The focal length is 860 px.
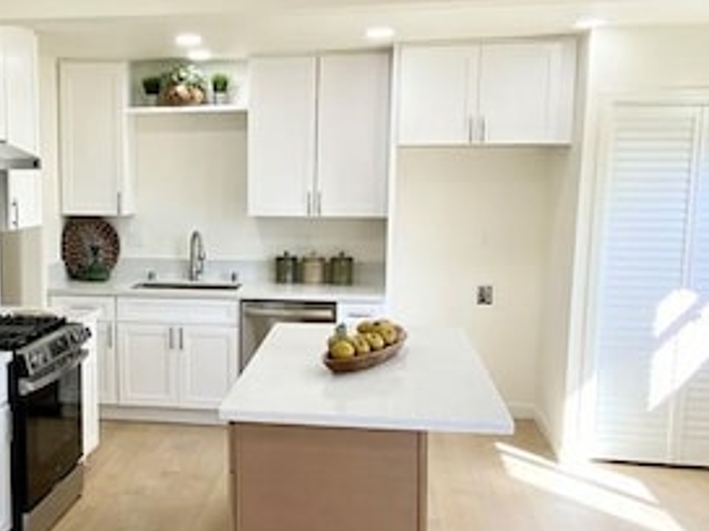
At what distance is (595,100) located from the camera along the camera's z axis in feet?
16.0

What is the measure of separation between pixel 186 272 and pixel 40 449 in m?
2.38

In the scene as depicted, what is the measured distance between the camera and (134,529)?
12.4 feet

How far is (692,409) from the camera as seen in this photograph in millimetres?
5019

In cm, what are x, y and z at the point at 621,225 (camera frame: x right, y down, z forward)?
(138, -21, 492)

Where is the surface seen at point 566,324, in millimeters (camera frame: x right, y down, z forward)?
(1138, 330, 5049)

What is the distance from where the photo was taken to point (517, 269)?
572 centimetres

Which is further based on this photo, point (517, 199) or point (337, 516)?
point (517, 199)

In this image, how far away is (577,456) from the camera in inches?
199

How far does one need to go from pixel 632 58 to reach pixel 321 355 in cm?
251

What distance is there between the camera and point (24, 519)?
11.2 ft

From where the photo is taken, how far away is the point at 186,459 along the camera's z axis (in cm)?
477

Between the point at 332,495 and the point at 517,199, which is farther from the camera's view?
the point at 517,199

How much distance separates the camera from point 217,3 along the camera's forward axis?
2576mm

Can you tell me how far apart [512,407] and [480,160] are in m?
1.61

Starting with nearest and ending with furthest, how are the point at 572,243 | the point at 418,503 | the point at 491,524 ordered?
the point at 418,503, the point at 491,524, the point at 572,243

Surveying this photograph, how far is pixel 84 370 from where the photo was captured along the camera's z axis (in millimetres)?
4471

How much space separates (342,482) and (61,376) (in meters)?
1.63

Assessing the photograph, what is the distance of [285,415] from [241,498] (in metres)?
0.38

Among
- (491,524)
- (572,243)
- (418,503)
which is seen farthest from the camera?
(572,243)

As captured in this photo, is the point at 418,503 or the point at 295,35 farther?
the point at 295,35

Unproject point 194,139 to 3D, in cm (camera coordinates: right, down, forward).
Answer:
(-110, -86, 574)

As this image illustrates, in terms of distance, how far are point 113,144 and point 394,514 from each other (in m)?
3.54
